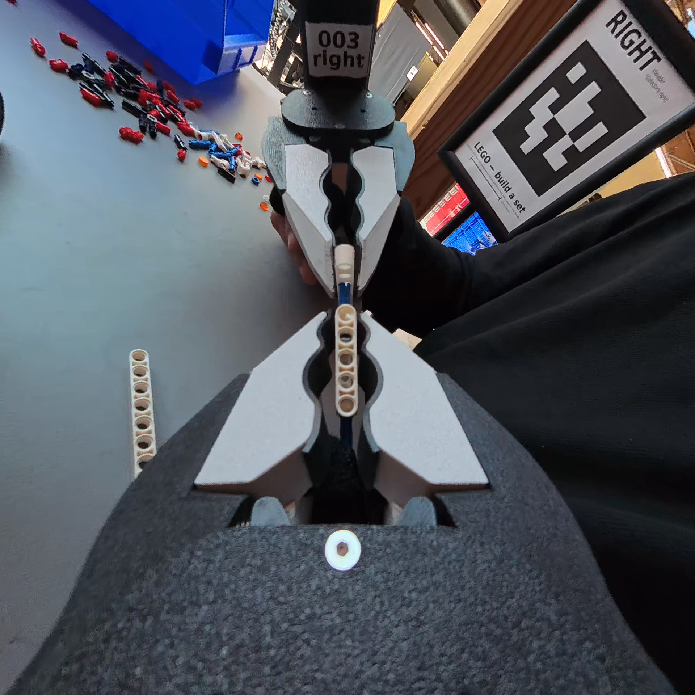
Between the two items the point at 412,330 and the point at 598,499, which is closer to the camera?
the point at 598,499

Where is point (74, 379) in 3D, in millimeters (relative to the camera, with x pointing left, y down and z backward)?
(113, 13, -120)

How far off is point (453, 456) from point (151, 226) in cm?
21.6

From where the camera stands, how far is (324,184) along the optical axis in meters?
0.166

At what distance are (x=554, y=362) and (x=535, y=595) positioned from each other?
0.224m

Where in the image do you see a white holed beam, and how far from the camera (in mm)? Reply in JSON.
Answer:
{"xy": [345, 361], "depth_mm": 114}

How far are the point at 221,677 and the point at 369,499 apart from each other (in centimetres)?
13.1

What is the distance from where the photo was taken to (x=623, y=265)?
0.243 metres

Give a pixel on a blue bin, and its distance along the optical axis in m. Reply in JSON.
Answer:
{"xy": [195, 34], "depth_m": 0.287}

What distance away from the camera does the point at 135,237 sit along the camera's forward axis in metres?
0.174

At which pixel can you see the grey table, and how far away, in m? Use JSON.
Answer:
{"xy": [113, 263], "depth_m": 0.157}

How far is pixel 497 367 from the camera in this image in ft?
0.823

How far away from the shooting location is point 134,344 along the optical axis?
0.142m

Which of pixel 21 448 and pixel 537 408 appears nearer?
pixel 21 448

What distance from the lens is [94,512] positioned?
10.4 centimetres

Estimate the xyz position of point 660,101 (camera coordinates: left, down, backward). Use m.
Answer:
(-0.443, -0.348, -0.413)

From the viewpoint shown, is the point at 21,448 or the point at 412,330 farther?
the point at 412,330

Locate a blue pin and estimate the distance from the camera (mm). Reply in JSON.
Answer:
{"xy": [343, 293], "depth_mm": 126}

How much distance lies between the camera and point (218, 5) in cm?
26.9

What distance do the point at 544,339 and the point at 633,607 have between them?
6.51 inches

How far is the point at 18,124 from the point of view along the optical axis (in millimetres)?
166
